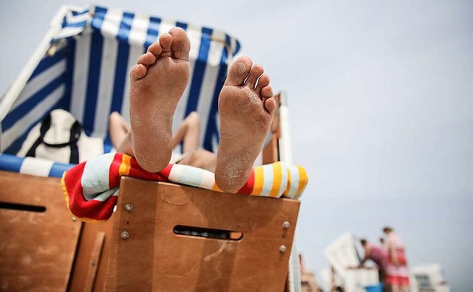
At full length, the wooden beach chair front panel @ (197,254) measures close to 398 millimeters.
